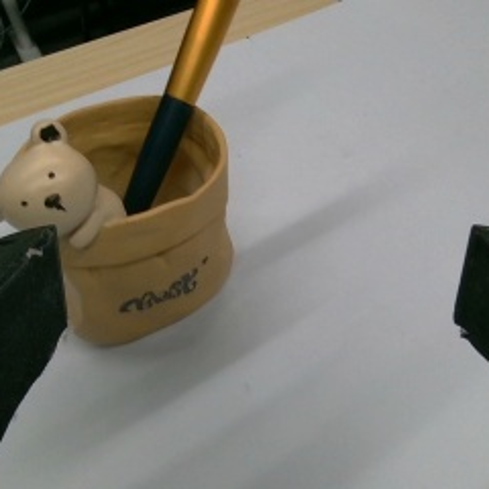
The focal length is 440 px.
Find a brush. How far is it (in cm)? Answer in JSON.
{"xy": [180, 100], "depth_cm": 16.5}
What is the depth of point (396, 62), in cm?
31.6
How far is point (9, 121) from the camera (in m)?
0.326
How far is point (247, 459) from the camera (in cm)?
16.9
